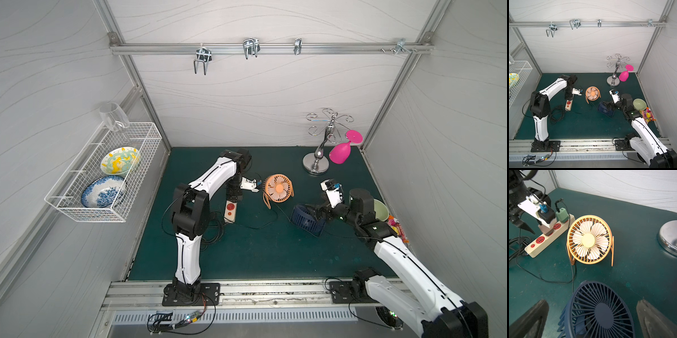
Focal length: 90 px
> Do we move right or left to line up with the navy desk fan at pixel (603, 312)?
right
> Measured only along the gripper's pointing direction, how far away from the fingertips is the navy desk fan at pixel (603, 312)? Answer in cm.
4.1 cm
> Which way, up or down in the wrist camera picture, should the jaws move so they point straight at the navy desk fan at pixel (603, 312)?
down
